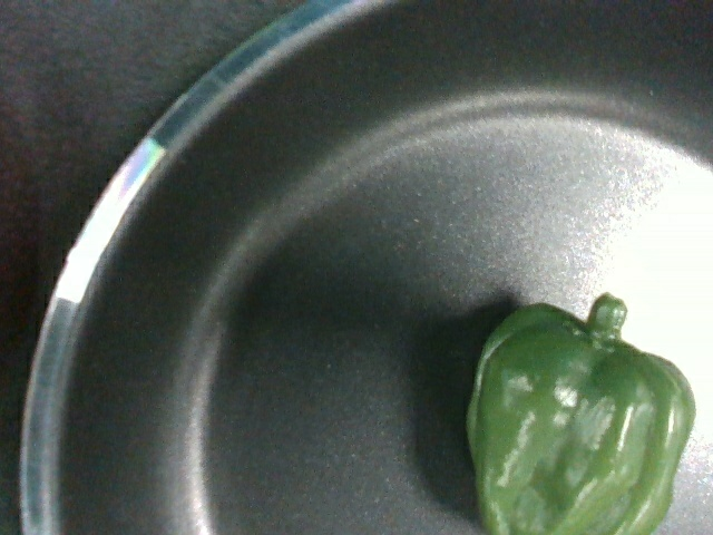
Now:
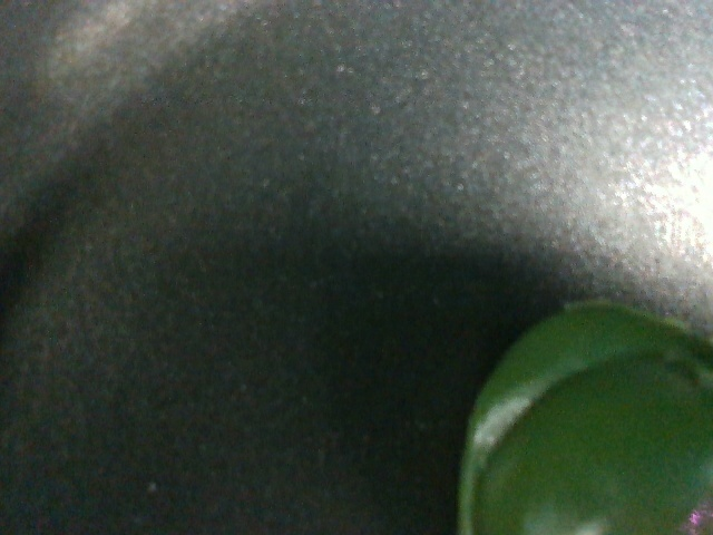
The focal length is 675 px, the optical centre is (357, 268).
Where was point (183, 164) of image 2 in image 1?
[362, 218]
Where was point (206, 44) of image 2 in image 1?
[381, 164]
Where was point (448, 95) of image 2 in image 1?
[490, 200]
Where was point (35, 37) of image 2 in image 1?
[312, 158]
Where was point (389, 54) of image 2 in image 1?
[465, 178]
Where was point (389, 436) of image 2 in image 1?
[443, 356]
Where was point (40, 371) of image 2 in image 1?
[286, 306]
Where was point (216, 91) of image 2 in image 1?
[382, 186]
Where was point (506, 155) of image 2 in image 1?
[514, 231]
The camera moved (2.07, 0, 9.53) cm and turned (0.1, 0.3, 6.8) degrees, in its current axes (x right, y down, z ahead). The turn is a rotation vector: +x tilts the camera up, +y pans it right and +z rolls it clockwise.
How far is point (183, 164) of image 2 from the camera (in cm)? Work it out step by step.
In image 1: (362, 218)
Lens distortion: small
Corrected for the turn = (362, 218) rotated by (-0.1, -0.3, -6.8) degrees = (353, 219)
Shift in x = 353 − 183 = 170 px
Pixels from centre = 353 − 357 = -4 px
Depth = (focal length × move right − pixels from centre × move ahead) / shift = (675 × 2.07 − (-4) × 9.53) / 170 = (1397.25 − (-38.12)) / 170 = 1435.37 / 170 = 8.4 cm
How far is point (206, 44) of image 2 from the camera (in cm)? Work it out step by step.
In image 1: (381, 164)
Lens distortion: small
Corrected for the turn = (381, 164) rotated by (-0.1, -0.3, -6.8) degrees = (365, 163)
Shift in x = 365 − 206 = 159 px
Pixels from centre = 365 − 357 = 8 px
Depth = (focal length × move right − pixels from centre × move ahead) / shift = (675 × 2.07 − 8 × 9.53) / 159 = (1397.25 − 76.24) / 159 = 1321.01 / 159 = 8.3 cm
